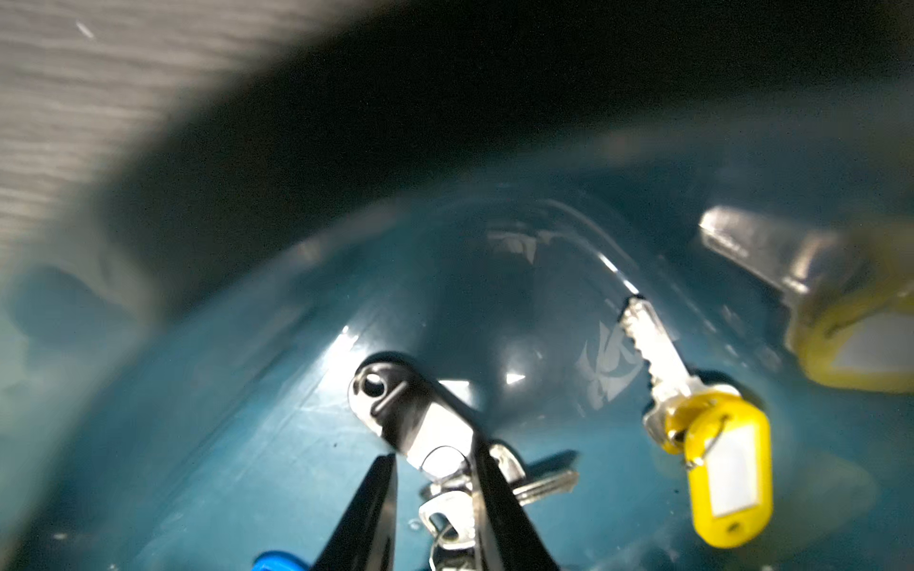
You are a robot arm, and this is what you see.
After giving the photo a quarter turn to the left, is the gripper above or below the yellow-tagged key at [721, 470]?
below
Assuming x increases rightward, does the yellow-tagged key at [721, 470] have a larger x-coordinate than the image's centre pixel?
yes
